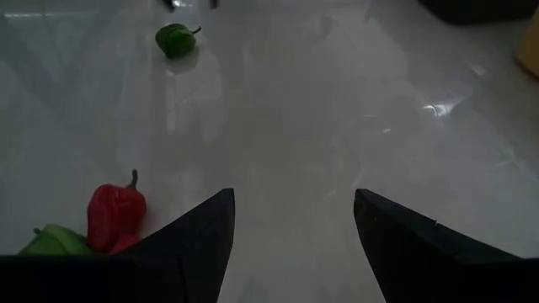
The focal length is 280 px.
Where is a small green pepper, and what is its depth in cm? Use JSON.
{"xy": [174, 37], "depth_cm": 24.9}
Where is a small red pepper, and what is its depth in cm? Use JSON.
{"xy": [116, 206], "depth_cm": 14.6}
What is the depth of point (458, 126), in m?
0.21
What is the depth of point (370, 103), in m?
0.22
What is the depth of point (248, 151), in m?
0.20
